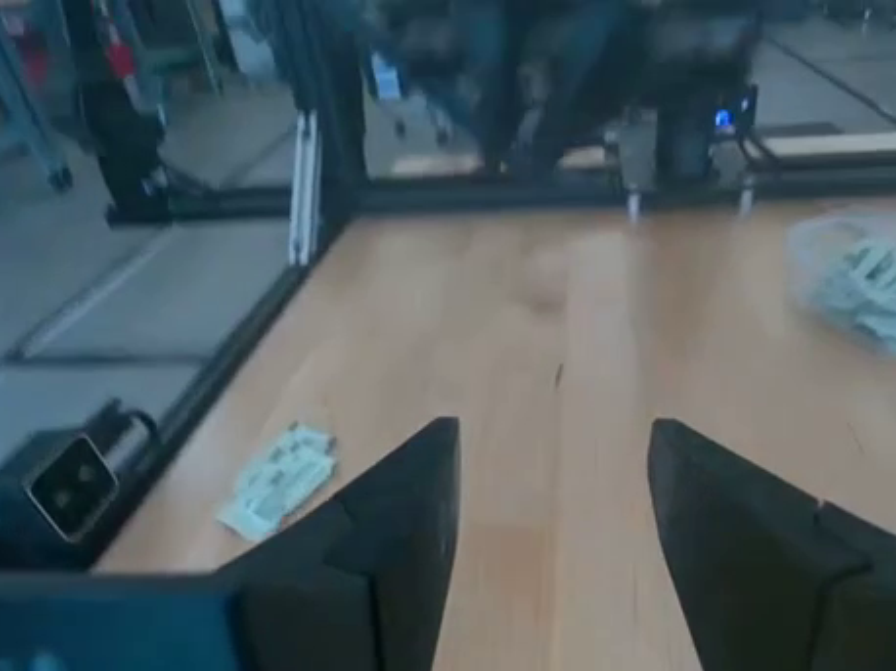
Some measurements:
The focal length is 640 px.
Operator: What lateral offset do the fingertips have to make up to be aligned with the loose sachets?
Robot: Left: 134 millimeters.
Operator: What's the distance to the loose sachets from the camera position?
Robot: 359 millimeters.
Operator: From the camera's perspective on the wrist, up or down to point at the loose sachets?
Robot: Down.
